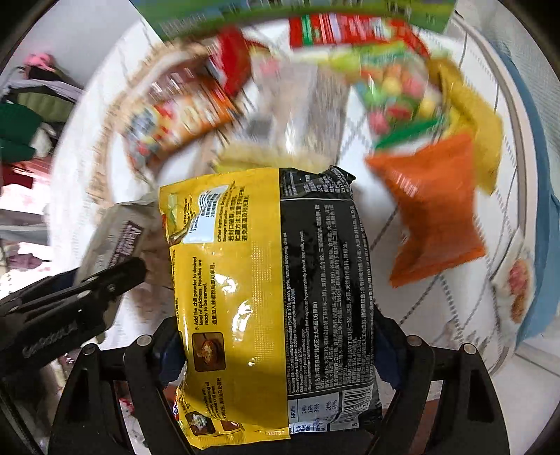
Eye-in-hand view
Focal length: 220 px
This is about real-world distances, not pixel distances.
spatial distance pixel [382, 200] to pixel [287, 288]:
4 in
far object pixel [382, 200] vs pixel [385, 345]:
pixel [382, 200]
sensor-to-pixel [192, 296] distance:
3 in
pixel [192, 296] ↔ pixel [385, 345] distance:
3 in
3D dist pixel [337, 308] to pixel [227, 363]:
2 in
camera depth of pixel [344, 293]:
3 in
